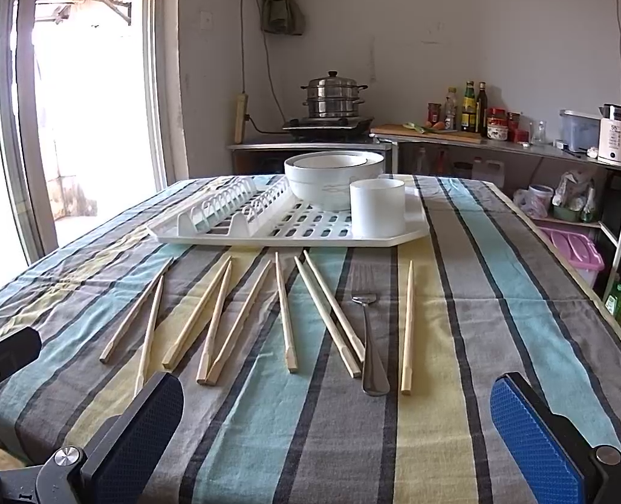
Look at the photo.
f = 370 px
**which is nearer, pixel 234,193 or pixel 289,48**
Pixel 234,193 is closest.

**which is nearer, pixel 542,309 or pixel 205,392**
Pixel 205,392 is closest.

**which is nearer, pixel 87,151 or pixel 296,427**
Pixel 296,427 is closest.

